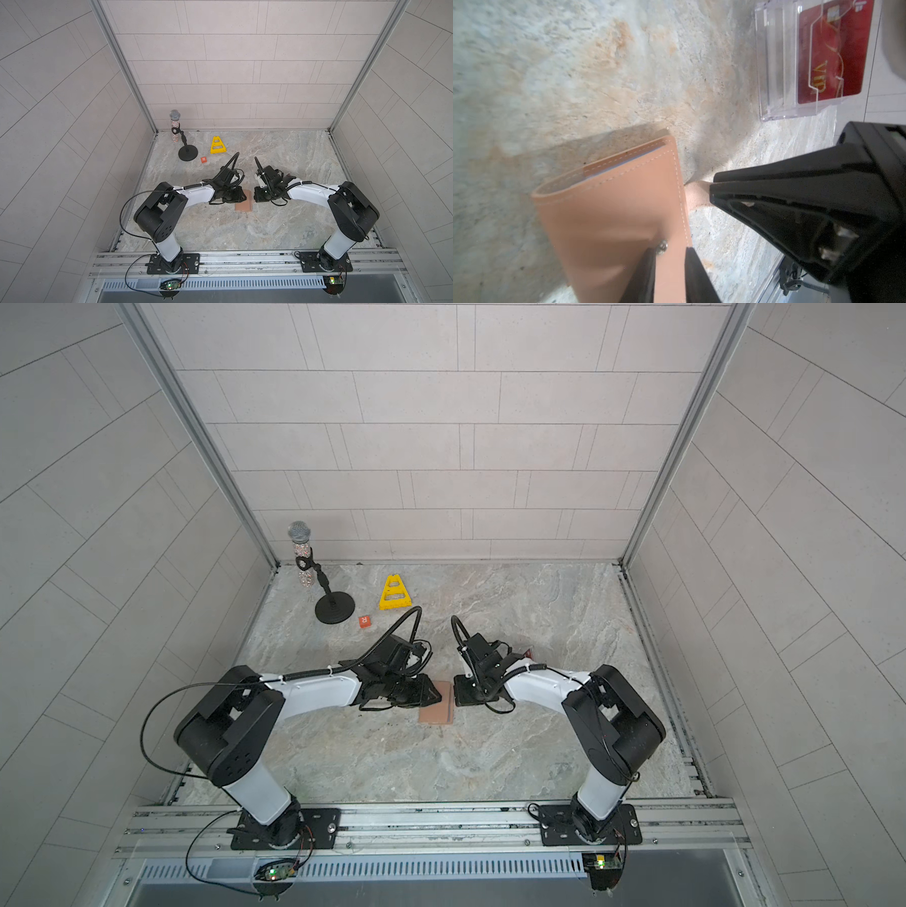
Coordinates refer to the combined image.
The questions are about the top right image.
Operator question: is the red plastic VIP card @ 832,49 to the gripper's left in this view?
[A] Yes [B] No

B

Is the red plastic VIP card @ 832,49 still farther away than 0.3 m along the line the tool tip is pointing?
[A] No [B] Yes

A

